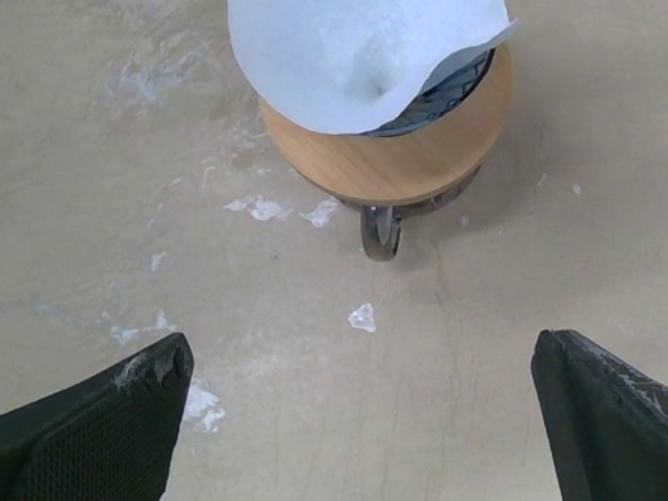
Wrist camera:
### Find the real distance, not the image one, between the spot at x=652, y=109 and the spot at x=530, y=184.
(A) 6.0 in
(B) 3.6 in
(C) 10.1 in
B

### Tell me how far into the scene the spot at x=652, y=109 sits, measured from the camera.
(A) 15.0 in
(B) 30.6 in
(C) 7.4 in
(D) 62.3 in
A

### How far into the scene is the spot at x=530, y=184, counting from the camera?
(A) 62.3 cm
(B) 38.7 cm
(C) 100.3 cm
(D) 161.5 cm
B

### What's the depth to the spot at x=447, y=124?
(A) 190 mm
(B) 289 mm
B

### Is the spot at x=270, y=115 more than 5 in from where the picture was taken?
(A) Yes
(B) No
A

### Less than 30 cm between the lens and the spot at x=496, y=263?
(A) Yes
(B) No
B

